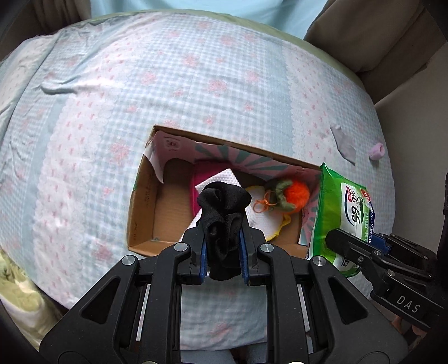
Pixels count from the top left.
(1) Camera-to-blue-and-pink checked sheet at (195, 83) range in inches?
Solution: 14.4
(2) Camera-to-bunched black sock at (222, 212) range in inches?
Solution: 4.0
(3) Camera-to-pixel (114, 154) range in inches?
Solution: 11.5
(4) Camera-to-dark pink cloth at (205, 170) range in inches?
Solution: 10.9
